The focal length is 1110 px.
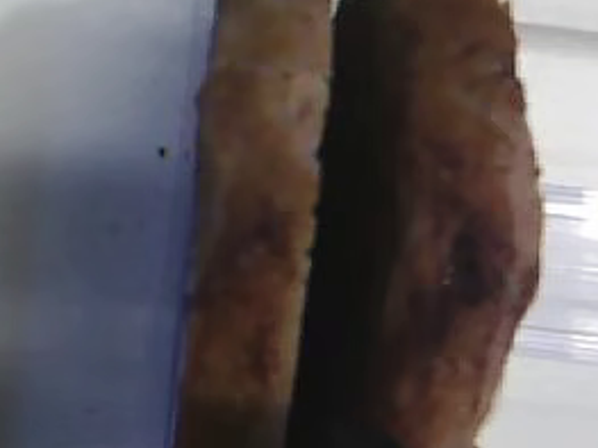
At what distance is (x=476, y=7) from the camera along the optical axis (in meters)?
0.14

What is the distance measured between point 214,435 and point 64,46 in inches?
4.13

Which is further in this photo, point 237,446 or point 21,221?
point 21,221

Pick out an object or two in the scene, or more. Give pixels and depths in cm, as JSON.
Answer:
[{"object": "meat patties", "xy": [355, 251], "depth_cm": 14.1}]

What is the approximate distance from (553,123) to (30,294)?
0.356 feet

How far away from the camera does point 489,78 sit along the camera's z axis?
0.446ft

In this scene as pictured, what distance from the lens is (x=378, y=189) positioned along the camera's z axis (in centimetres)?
13.9

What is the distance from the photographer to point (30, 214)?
21.3cm

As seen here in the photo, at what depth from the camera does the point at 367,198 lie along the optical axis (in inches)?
5.55

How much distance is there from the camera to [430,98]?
0.14 m

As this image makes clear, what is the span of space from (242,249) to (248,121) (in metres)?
0.01

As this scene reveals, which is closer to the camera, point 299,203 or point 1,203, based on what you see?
point 299,203

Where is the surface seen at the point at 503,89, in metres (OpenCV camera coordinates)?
(0.023, -0.016, 0.135)

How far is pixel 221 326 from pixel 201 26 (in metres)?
0.10

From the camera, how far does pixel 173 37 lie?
0.21m

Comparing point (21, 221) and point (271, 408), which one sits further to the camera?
point (21, 221)

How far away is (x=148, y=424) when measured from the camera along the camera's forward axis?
0.725 ft

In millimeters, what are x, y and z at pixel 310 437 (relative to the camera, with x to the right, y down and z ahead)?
(1, 28, 144)
